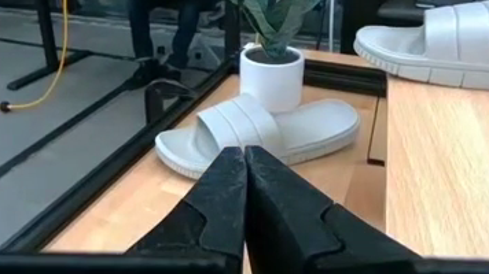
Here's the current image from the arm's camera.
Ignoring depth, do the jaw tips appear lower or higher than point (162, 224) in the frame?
higher

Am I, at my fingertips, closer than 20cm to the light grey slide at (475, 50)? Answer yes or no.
no

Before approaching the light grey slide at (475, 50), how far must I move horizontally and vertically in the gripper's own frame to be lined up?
right 21.3cm and down 3.8cm

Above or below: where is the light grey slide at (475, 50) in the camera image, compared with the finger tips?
above

